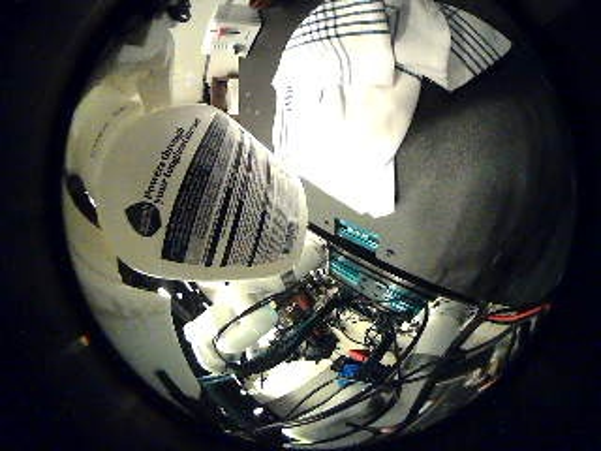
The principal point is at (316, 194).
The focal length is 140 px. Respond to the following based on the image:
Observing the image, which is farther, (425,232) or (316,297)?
(316,297)

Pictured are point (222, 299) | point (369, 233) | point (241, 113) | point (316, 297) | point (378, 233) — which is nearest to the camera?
point (378, 233)

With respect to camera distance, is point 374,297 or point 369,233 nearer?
point 369,233

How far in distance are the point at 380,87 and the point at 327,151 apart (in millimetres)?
120

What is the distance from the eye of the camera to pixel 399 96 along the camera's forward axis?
123mm

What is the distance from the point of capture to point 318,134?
8.84 inches

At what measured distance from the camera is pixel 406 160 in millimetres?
151

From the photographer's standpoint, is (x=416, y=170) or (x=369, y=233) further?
(x=369, y=233)

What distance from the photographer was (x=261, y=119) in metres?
0.385

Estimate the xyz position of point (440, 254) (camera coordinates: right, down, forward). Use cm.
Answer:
(16.0, 8.5, 13.8)

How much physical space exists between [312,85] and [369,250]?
16.72 inches

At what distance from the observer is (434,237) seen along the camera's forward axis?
0.142 m

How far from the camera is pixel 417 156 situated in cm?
13.9

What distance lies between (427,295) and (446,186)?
0.296 m

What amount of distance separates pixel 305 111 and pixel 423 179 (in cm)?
21.0

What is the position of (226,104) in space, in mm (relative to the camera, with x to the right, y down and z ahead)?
(-811, -746, 962)

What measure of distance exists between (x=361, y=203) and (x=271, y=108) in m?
0.330

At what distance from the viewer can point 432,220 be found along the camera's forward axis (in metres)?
0.141

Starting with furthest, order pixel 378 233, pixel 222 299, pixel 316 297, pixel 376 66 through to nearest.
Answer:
pixel 222 299 → pixel 316 297 → pixel 378 233 → pixel 376 66

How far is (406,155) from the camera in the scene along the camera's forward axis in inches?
5.85

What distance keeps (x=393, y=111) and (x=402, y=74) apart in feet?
0.151

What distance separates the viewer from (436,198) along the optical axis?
0.439ft

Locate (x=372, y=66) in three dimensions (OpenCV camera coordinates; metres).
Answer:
(0.060, -0.139, 0.120)
